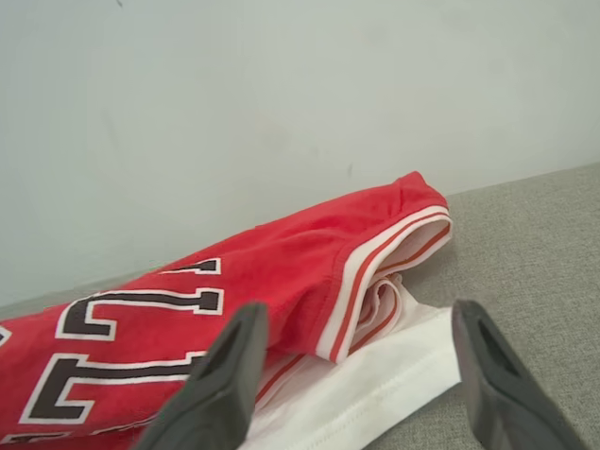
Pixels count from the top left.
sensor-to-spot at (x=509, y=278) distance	24 cm
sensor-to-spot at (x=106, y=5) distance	53 cm
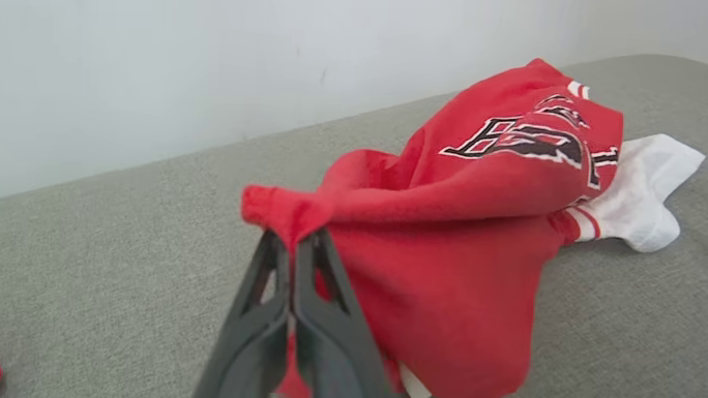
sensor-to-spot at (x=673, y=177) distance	36 cm
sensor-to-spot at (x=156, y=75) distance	53 cm
